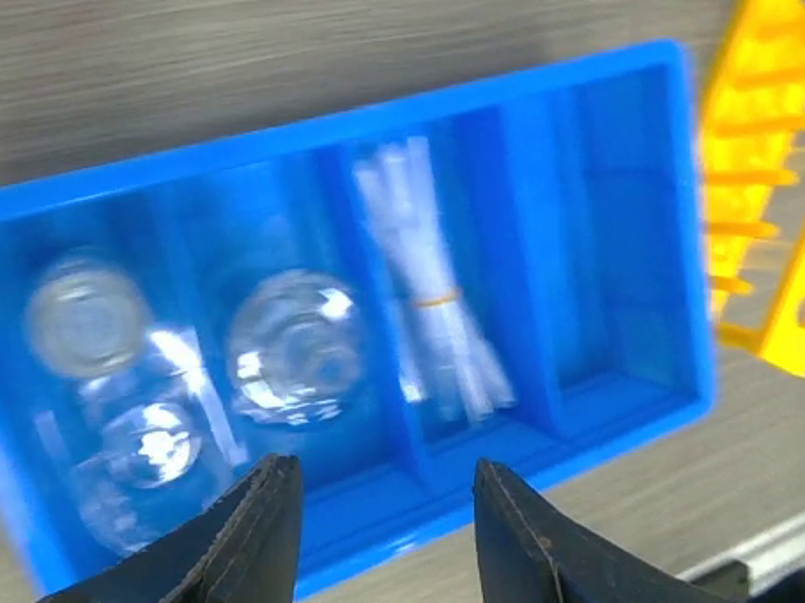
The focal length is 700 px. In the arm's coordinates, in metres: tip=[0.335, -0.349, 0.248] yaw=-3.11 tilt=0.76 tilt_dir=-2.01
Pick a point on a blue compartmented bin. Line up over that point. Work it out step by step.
Blue compartmented bin: pixel (567, 186)
Where the gripper would land: (230, 349)
Error right in the image ~ 0.211 m
Error up in the image ~ 0.078 m
Image right, in the arm's axes = (cos(yaw), sin(yaw)) = (cos(-3.11), sin(-3.11)) = (-1.000, -0.032)
Image up, in the arm's axes = (-sin(yaw), cos(yaw)) = (0.032, -1.000)
Move = error right * image right + error up * image up = 0.211 * (-1.000, -0.032) + 0.078 * (0.032, -1.000) = (-0.209, -0.085) m
New position = tip + move = (0.335, -0.349) + (-0.209, -0.085) = (0.126, -0.434) m
Distance to move = sqrt((-0.209)**2 + (-0.085)**2) = 0.226 m
Lined up already (within 0.02 m)? 0.226 >= 0.02, so no
